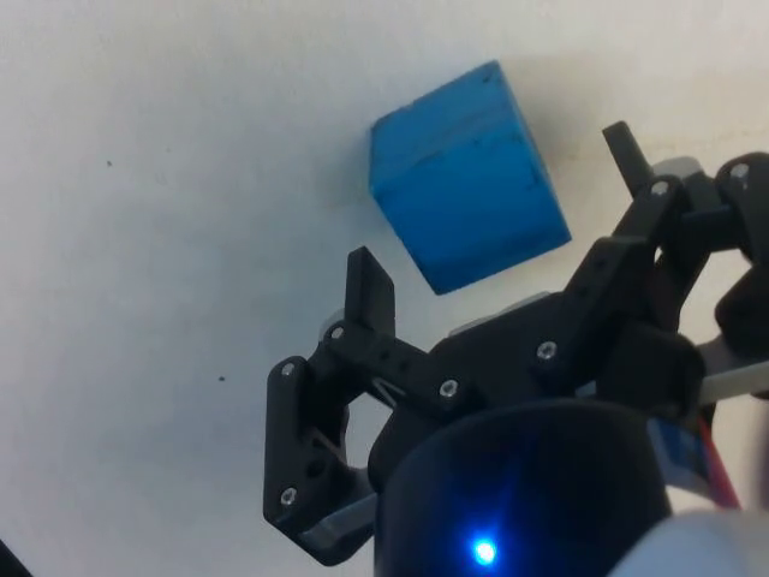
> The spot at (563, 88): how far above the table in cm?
0.0 centimetres
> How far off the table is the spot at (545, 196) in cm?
5.2 centimetres
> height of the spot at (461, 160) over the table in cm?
5.0 centimetres
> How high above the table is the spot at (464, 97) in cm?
1.9 centimetres
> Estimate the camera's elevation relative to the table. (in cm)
25.0 centimetres
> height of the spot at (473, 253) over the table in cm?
5.1 centimetres
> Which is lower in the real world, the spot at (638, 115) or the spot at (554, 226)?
the spot at (638, 115)
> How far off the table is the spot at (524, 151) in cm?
5.2 centimetres
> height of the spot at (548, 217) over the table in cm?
5.2 centimetres
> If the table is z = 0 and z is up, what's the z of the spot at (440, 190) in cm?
5.0 centimetres
